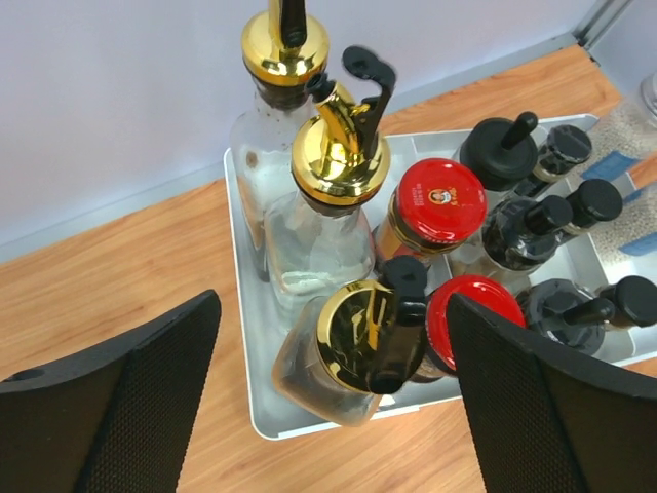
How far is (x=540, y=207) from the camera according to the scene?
291 mm

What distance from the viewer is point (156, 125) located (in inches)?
13.88

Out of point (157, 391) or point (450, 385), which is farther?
point (450, 385)

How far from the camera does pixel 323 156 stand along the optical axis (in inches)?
5.32

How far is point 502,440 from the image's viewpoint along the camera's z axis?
10.1 cm

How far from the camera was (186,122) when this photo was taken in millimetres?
367

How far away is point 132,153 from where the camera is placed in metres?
0.368

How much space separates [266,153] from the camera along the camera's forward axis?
0.205m

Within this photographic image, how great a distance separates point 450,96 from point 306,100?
0.379 metres

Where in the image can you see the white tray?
(236, 221)

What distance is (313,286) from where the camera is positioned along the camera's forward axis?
19.9cm

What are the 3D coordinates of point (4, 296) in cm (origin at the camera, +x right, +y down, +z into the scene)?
(-29.8, 4.2, 35.7)

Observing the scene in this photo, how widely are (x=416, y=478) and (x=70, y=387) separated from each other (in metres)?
0.353

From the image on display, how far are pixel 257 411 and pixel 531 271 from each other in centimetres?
25.8

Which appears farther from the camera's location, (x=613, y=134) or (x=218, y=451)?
(x=613, y=134)

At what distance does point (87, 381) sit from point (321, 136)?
9.9 centimetres

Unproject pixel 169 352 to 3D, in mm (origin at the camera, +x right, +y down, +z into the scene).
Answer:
(-44, 27, 105)
